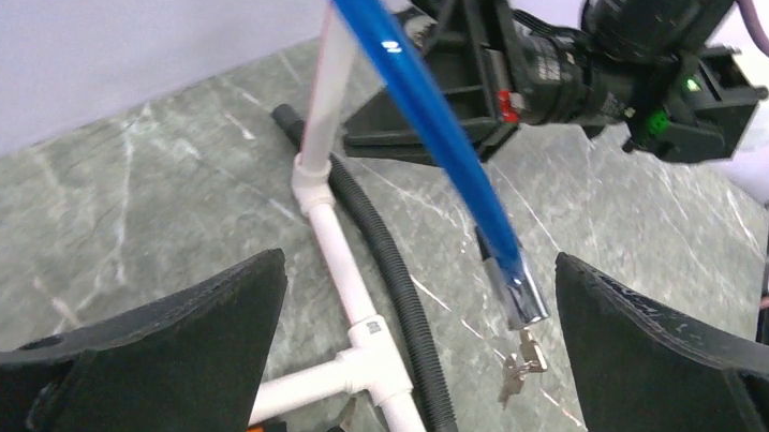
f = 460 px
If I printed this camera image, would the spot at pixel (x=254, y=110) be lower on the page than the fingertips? No.
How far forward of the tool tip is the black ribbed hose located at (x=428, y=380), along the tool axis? Along the gripper's pointing direction, the black ribbed hose located at (x=428, y=380) lies ahead of the fingertips by 5.0 cm.
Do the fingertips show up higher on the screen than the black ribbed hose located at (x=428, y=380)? Yes.
